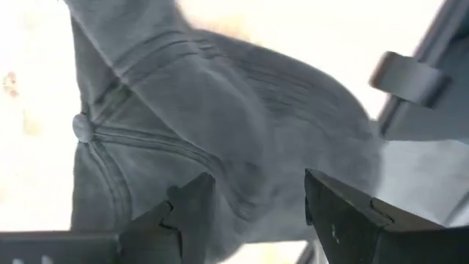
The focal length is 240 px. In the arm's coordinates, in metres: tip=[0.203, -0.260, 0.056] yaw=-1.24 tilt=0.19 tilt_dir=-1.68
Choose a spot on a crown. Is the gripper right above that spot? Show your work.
Crown: pixel (249, 139)
Where the gripper would land: (239, 132)
Error right in the image ≈ 0.008 m
Error up in the image ≈ -0.006 m
Image right, in the arm's axes = (cos(yaw), sin(yaw)) = (cos(-1.24), sin(-1.24)) = (0.325, -0.946)
Image up, in the arm's axes = (-sin(yaw), cos(yaw)) = (0.946, 0.325)
Move = error right × image right + error up × image up = 0.008 × (0.325, -0.946) + (-0.006) × (0.946, 0.325) = (-0.003, -0.010) m
Target = tip + move = (0.203, -0.260) + (-0.003, -0.010) = (0.200, -0.270) m
Distance to move = √((-0.003)² + (-0.010)²) = 0.010 m
Lined up (within 0.02 m)? 0.010 < 0.02, so yes
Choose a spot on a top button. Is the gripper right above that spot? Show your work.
Top button: pixel (83, 127)
Where the gripper would land: (239, 132)
Error right in the image ≈ -0.096 m
Error up in the image ≈ 0.006 m
Image right, in the arm's axes = (cos(yaw), sin(yaw)) = (cos(-1.24), sin(-1.24)) = (0.325, -0.946)
Image up, in the arm's axes = (-sin(yaw), cos(yaw)) = (0.946, 0.325)
Move = error right × image right + error up × image up = -0.096 × (0.325, -0.946) + 0.006 × (0.946, 0.325) = (-0.026, 0.093) m
Target = tip + move = (0.203, -0.260) + (-0.026, 0.093) = (0.177, -0.167) m
Distance to move = √((-0.026)² + 0.093²) = 0.097 m
Lined up (within 0.02 m)? 0.097 ≥ 0.02, so no
